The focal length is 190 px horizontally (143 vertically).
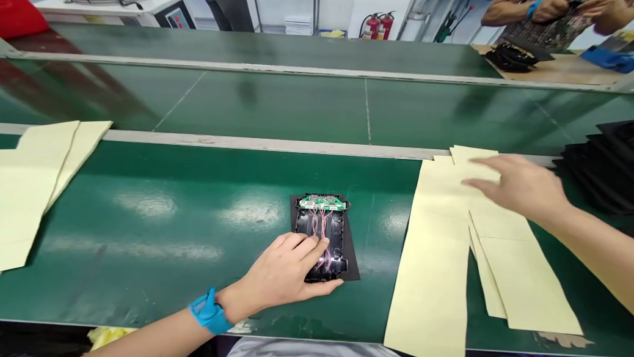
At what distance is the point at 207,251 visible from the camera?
28.9cm

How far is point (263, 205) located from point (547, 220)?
1.271 ft

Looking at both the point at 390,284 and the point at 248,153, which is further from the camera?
the point at 248,153

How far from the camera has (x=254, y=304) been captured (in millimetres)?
210

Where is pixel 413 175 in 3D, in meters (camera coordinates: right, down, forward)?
(0.199, -0.008, 0.407)

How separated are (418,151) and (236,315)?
0.504 meters

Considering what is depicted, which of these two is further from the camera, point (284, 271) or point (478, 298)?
point (478, 298)

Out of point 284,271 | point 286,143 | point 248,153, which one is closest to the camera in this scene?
point 284,271

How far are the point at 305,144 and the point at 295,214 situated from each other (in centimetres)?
22.8

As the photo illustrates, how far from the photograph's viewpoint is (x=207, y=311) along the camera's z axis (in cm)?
19.0

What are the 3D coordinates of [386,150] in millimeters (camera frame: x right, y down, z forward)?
(157, -83, 450)

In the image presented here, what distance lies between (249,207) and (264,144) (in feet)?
0.660

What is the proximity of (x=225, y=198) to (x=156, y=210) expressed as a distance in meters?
0.112

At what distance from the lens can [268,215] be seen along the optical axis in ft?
1.090

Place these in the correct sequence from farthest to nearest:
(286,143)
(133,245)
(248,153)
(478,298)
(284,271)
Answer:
(286,143)
(248,153)
(133,245)
(478,298)
(284,271)

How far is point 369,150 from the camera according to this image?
44.3 centimetres

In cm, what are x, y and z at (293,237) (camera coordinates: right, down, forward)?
(-3.3, 10.8, 25.8)

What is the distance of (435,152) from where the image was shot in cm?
45.4

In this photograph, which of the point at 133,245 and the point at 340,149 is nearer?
the point at 133,245

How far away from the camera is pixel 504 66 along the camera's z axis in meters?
0.788

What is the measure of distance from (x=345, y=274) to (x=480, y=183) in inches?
10.79

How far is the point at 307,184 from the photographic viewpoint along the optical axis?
382mm

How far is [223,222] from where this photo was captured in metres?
0.321
